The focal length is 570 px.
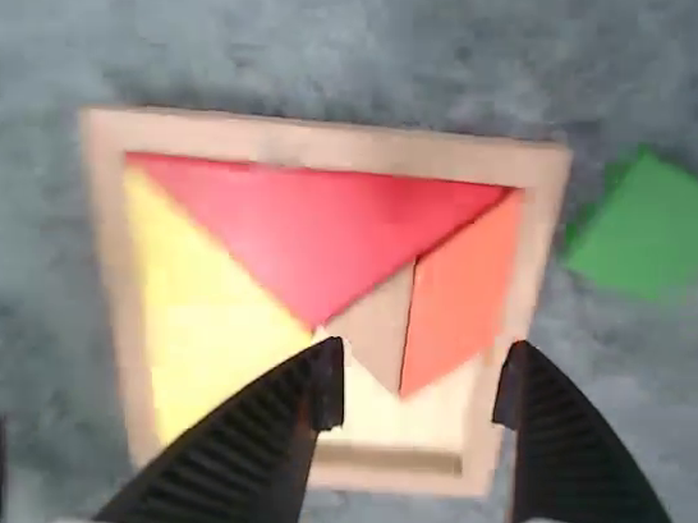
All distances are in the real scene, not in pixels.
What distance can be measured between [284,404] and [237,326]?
0.069 meters

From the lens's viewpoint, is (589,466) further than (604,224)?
No

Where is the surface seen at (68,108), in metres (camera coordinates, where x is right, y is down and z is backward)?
(-0.070, -0.039, -0.151)

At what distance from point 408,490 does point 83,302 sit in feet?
0.392

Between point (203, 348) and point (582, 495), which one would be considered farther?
point (203, 348)

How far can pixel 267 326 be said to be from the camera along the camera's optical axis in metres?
0.170

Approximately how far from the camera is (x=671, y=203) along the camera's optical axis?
14.0 cm

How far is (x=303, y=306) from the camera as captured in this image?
165 mm

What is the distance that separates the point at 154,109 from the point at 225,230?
0.115 feet

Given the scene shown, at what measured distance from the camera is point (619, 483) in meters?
0.083

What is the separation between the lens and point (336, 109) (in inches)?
5.75

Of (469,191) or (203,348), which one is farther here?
(203,348)

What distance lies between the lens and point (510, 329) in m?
0.163

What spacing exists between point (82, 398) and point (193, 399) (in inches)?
1.58

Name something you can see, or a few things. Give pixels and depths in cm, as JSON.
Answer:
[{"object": "tray", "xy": [322, 137], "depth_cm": 14.5}, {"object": "green square", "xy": [653, 226], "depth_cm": 14.3}]

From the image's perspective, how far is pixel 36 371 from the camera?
192 mm

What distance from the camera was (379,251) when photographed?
0.155m

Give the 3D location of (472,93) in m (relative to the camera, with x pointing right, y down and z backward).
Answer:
(0.031, -0.042, -0.142)
